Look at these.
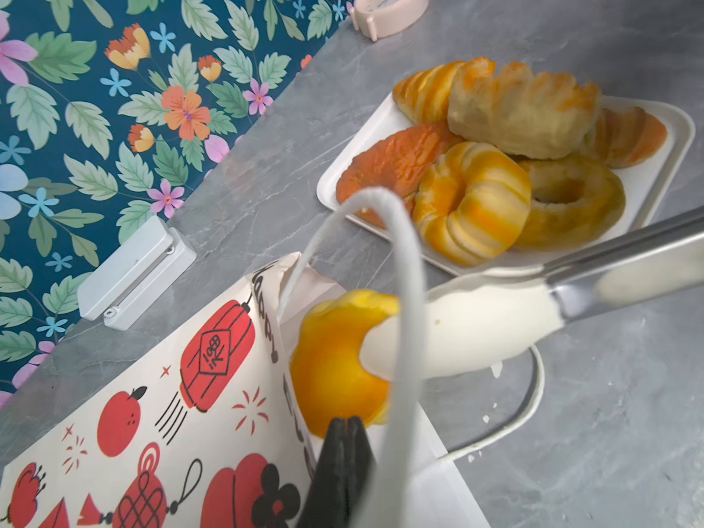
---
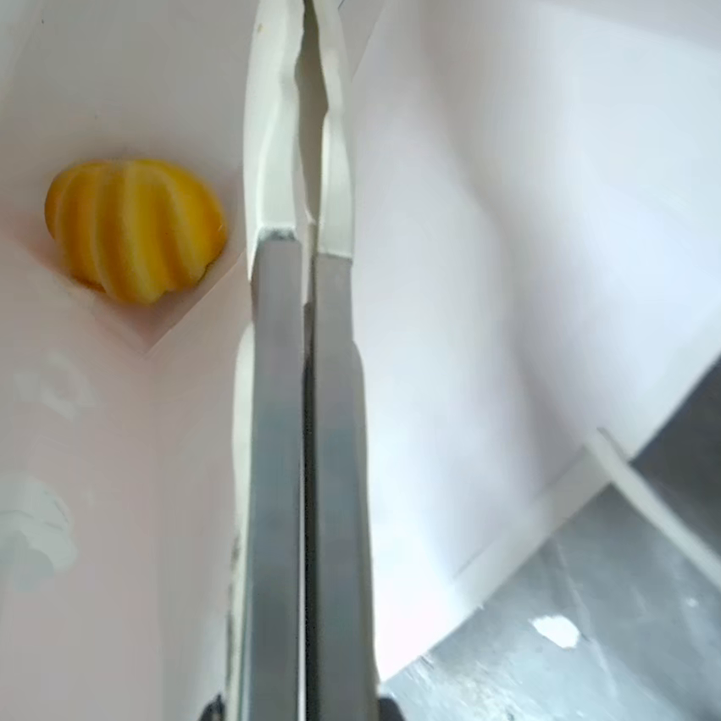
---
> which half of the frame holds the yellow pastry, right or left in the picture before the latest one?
right
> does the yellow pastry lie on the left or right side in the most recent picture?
left
